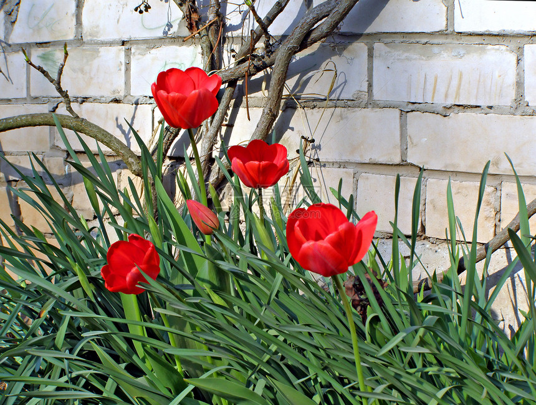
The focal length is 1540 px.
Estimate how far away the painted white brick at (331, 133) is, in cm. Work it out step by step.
Opposite edges: (276, 135), (399, 135)
Physical size ≈ 19.0 cm
Size in the image = 399 - 276 = 123 px
Depth = focal length * physical size / size in the image = 1540 * 19.0 / 123 = 237.9 cm
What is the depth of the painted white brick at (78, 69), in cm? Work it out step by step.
Opposite edges: (30, 72), (124, 72)
Physical size ≈ 15.2 cm
Size in the image = 124 - 30 = 94 px
Depth = focal length * physical size / size in the image = 1540 * 15.2 / 94 = 249.0 cm
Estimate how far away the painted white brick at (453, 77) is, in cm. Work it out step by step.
Opposite edges: (373, 72), (516, 75)
Physical size ≈ 21.8 cm
Size in the image = sqrt((516 - 373)^2 + (75 - 72)^2) = 143 px
Depth = focal length * physical size / size in the image = 1540 * 21.8 / 143 = 234.8 cm
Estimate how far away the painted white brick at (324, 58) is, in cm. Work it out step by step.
Opposite edges: (288, 71), (367, 71)
Physical size ≈ 12.3 cm
Size in the image = 367 - 288 = 79 px
Depth = focal length * physical size / size in the image = 1540 * 12.3 / 79 = 239.8 cm
